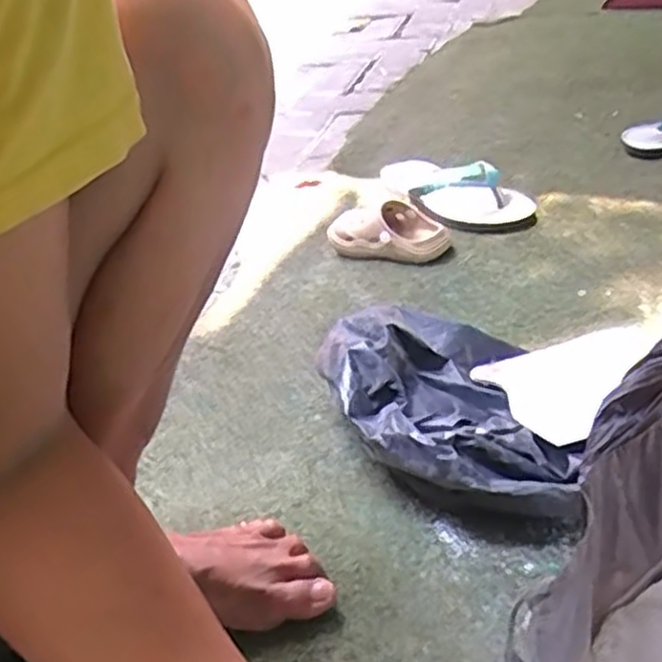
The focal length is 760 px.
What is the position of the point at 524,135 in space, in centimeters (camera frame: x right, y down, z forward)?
(30.7, -31.0, 119.6)

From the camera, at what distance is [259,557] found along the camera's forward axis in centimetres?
53.6

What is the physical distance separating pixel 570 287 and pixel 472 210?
8.22 inches

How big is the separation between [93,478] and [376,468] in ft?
1.077

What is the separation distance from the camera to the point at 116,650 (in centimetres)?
30.5

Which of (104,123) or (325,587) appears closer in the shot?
(104,123)

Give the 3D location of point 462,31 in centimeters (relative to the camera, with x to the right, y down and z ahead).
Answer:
(31.8, -72.5, 182.3)

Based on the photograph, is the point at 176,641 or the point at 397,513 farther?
the point at 397,513

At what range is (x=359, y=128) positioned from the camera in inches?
53.35

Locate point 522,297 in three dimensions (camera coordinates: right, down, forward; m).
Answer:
(0.208, -0.037, 0.822)

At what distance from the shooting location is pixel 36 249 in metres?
0.270

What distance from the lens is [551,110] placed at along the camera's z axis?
1.257 meters

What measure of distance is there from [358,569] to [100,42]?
1.359 ft

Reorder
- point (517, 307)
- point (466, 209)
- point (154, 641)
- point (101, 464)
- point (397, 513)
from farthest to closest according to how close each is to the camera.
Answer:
1. point (466, 209)
2. point (517, 307)
3. point (397, 513)
4. point (101, 464)
5. point (154, 641)

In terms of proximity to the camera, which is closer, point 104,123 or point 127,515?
point 104,123

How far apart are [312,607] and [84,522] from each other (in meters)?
0.237

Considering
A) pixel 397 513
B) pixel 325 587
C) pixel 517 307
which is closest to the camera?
pixel 325 587

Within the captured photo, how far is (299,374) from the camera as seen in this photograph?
76.3 cm

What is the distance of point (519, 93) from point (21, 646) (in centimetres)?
124.0

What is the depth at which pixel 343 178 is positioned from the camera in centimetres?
114.0

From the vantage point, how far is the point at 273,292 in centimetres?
90.6

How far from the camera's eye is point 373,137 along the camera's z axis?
1309mm

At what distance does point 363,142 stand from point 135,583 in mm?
1088
